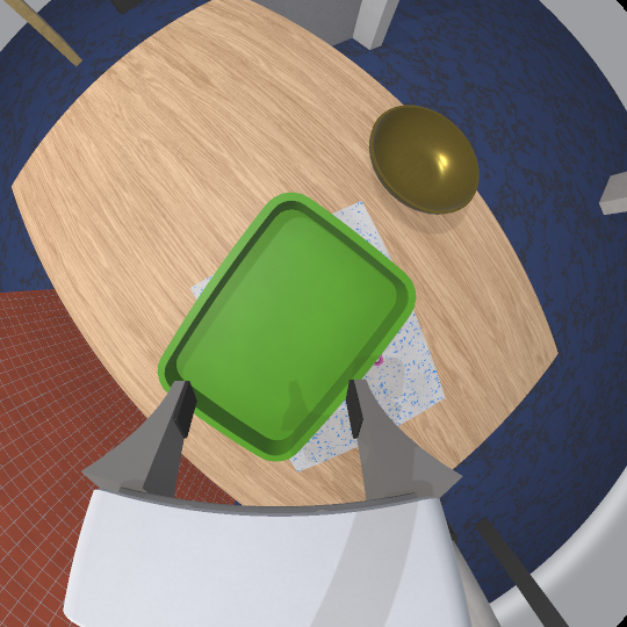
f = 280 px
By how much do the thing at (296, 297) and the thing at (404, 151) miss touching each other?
6 cm
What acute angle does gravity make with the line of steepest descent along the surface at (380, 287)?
90 deg
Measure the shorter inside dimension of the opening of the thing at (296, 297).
15 cm
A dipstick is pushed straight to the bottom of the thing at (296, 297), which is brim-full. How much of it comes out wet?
3 cm
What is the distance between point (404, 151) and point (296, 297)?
21 cm
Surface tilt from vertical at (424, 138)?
49 deg
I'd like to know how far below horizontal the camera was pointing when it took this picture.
83 deg
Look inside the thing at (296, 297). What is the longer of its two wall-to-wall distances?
22 cm
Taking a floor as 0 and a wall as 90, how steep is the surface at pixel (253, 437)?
88 deg
